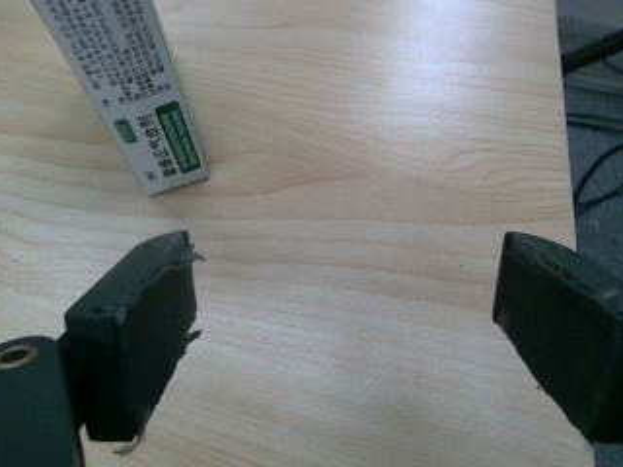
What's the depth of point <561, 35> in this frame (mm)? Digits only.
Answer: 1241
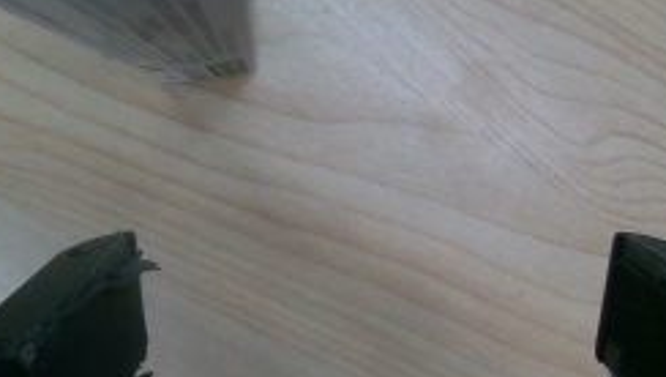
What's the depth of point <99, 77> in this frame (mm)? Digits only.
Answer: 164
